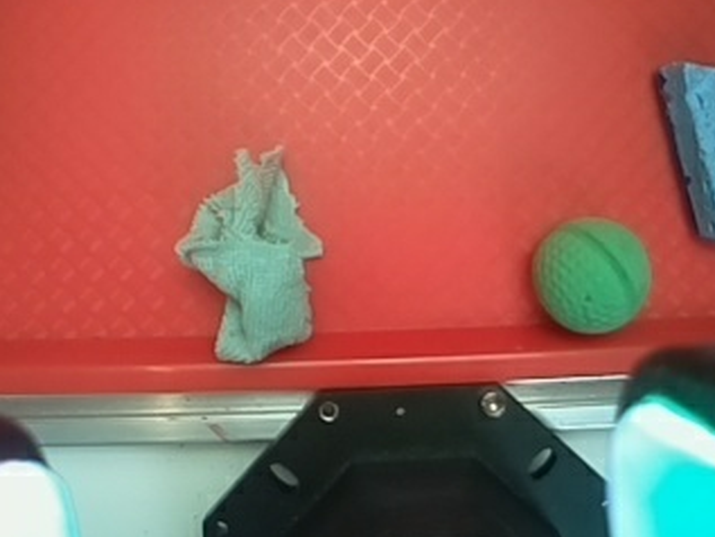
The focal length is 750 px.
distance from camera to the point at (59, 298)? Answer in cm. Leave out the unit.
29.5

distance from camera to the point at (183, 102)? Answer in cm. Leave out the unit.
29.4

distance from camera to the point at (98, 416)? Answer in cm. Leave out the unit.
30.1

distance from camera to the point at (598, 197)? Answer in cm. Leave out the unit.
29.8

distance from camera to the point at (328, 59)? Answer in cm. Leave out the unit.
29.5

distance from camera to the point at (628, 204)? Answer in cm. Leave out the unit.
29.8

